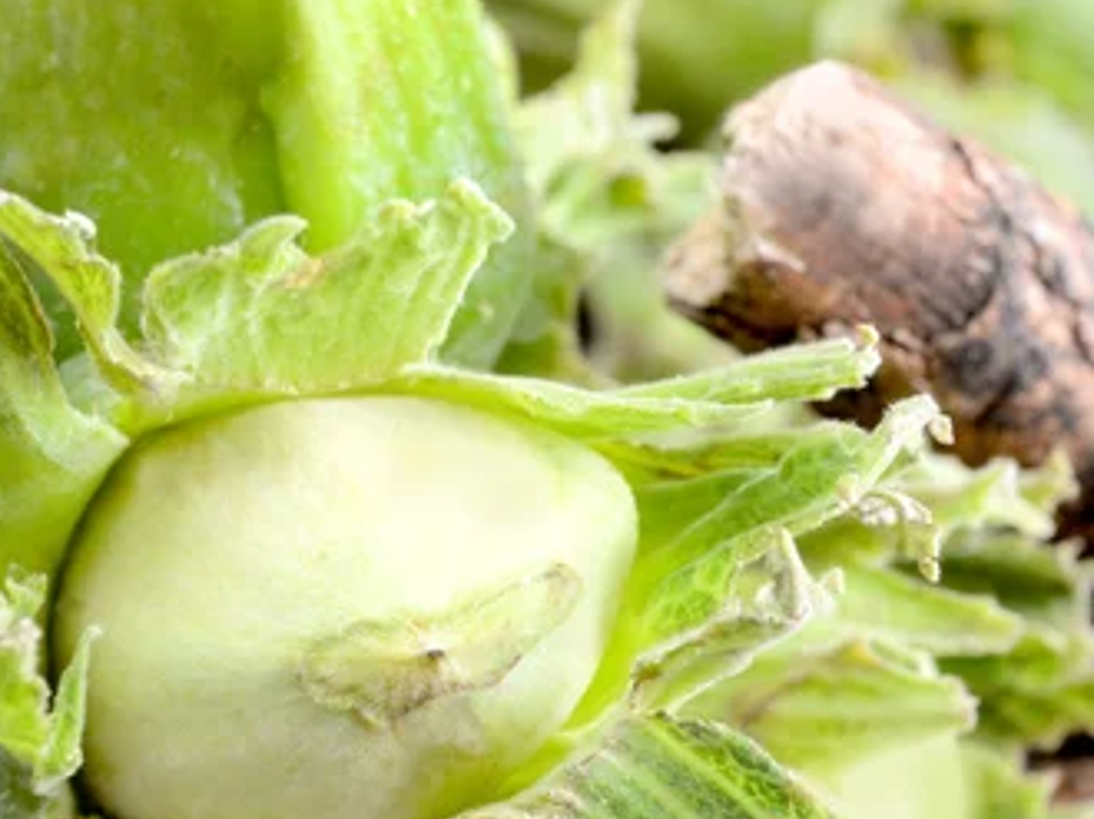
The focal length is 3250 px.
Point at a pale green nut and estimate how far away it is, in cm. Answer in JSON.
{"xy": [339, 621], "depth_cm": 9.3}
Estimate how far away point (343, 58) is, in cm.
10.2
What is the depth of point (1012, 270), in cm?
11.7
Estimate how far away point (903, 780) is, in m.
0.115
